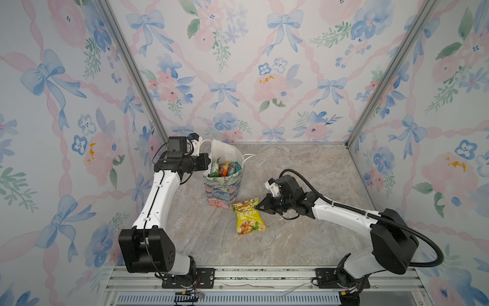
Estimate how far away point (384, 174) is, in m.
0.957
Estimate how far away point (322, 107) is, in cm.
106.3
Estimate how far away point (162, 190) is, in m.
0.499
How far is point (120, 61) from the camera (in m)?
0.823
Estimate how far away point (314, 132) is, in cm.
121.0
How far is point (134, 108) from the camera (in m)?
0.927
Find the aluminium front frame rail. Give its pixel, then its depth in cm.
(234, 285), 74.3 cm
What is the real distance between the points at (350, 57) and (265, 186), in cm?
70.2
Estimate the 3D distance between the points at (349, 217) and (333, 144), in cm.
82.6
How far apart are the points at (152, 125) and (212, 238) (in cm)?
72.2
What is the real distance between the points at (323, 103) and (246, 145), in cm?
51.0
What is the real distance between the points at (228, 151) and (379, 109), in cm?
82.3
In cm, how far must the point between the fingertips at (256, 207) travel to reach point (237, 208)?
8.1
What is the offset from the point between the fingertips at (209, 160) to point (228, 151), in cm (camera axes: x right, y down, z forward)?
7.4, -4.1, 5.5
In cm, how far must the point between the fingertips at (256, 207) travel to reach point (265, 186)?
10.3
